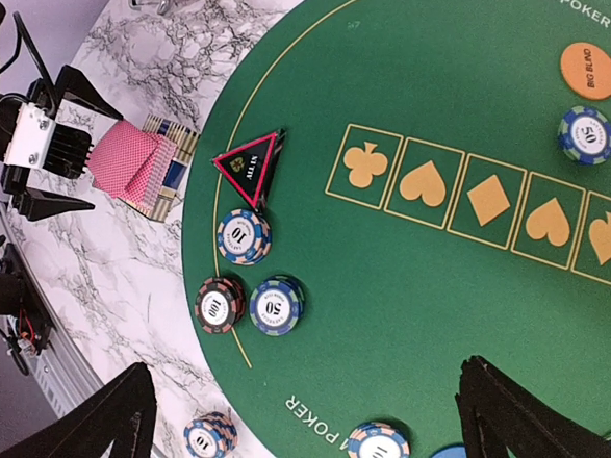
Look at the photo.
**Question:** What three-part shift, in the hand's frame, reaches the orange button disc at (589, 68)?
**Answer:** right 0.211 m, up 0.094 m, forward 0.157 m

**Question:** Left/right offset of the red-rimmed black triangle at (251, 164) with respect to the end effector?
**Answer:** left 0.042 m

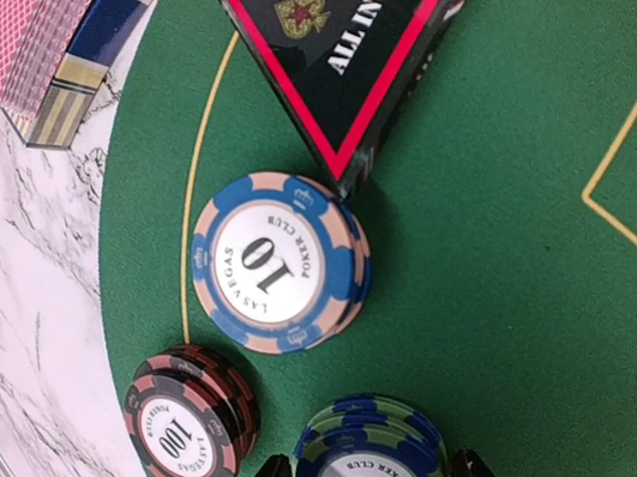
**Question:** What three-part shift, in the hand's frame, reaches the red-rimmed black triangle at (342, 53)?
**Answer:** left 0.007 m, up 0.093 m, forward 0.031 m

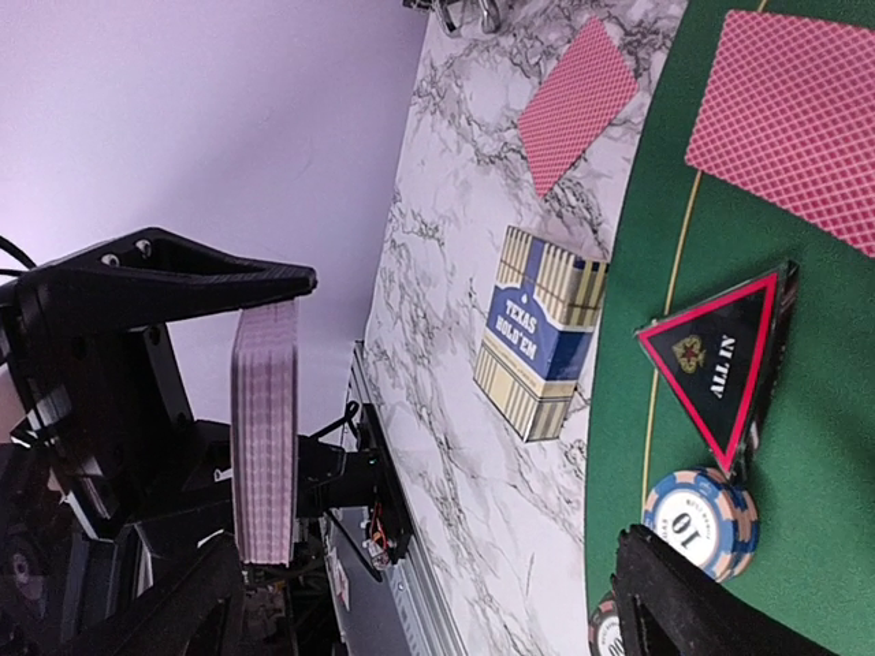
**Question:** What three-part shift, in the hand's frame, reaches the black triangle at (718, 353)?
**Answer:** right 0.089 m, up 0.025 m, forward 0.047 m

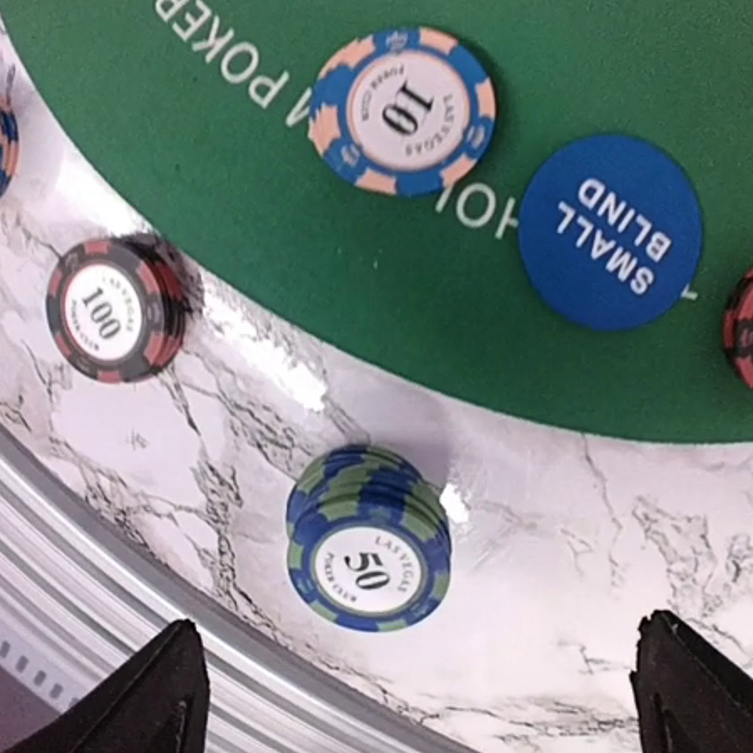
**Question:** What three-part shift, in the hand's frame, reaches the blue small-blind disc?
**Answer:** right 0.047 m, up 0.058 m, forward 0.073 m

